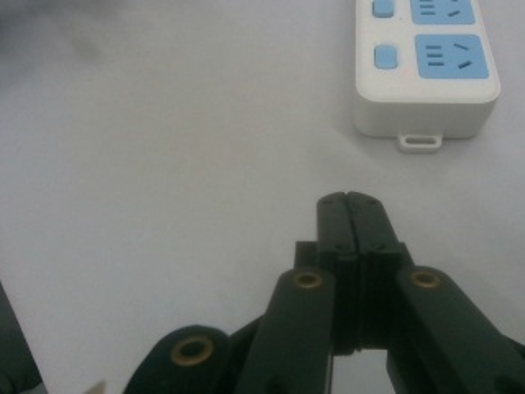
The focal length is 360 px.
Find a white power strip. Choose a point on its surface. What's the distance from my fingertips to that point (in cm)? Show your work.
Where the fingertips would meet: pixel (342, 217), depth: about 11.2 cm
White power strip: pixel (427, 77), depth: about 17.7 cm
Forward = object depth - fingertip depth = 17.7 - 11.2 = 6.5 cm
Right of the fingertips: about 4.7 cm
Down from the fingertips: about -6.6 cm
Total distance = sqrt(forward^2 + right^2 + down^2) = sqrt(6.5^2 + 4.7^2 + (-6.6)^2) = 10.4 cm
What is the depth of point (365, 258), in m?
0.081
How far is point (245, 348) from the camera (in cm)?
6.4
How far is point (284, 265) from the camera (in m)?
0.163
